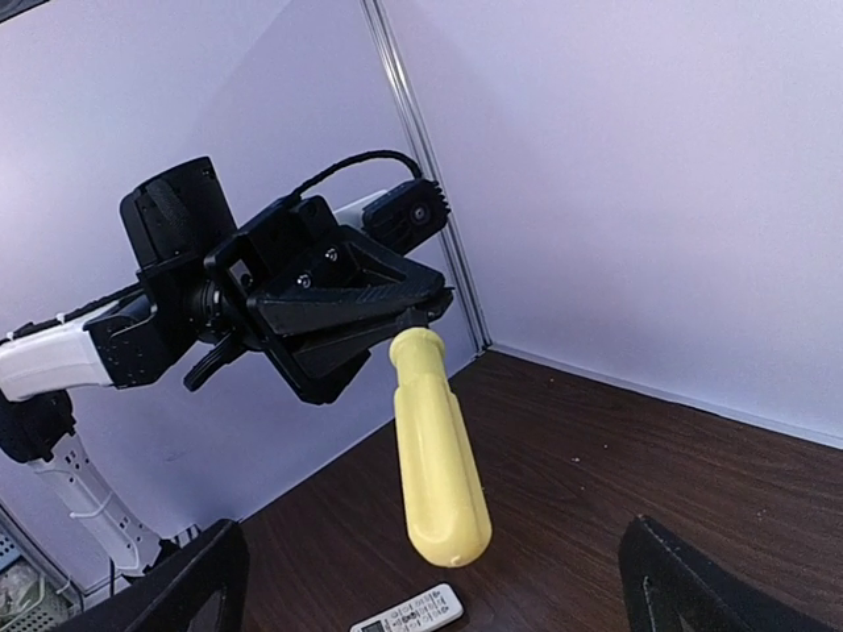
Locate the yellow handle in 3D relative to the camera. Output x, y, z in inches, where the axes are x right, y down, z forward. [0.2, 1.8, 3.4]
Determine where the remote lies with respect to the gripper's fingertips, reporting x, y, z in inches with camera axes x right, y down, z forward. [0.4, 10.9, 13.3]
